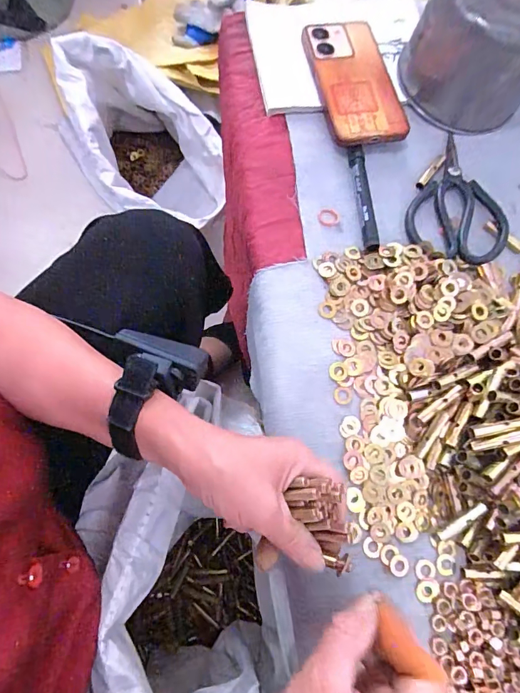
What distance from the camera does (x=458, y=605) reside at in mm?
308

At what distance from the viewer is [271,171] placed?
41.6 cm

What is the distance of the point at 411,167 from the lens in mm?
432

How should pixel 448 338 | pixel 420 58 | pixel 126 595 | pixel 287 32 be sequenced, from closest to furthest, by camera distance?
pixel 126 595 < pixel 448 338 < pixel 420 58 < pixel 287 32

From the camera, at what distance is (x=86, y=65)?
0.627 m

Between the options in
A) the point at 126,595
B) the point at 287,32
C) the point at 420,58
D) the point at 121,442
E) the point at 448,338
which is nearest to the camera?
the point at 121,442

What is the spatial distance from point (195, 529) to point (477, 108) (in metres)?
0.602

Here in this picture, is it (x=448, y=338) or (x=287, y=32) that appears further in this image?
(x=287, y=32)

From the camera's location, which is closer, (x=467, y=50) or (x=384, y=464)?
(x=384, y=464)

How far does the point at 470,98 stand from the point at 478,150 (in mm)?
49

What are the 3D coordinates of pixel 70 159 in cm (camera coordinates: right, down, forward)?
(-39.7, -38.7, 85.9)

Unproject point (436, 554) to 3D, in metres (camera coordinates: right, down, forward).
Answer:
(0.143, 0.170, 0.325)

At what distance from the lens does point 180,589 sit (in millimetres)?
528

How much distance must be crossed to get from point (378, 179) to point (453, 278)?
12.3 cm

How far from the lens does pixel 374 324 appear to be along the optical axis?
14.85 inches

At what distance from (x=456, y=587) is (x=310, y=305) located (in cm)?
26.0

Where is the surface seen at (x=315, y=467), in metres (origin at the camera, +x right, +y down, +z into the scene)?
(0.038, 0.085, 0.279)

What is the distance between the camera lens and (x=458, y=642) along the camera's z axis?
29.8 centimetres

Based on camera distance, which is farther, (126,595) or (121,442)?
(126,595)

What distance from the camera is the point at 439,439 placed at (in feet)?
1.107

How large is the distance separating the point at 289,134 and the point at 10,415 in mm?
365

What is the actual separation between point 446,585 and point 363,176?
37.2cm

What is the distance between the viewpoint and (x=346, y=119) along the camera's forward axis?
42.1cm
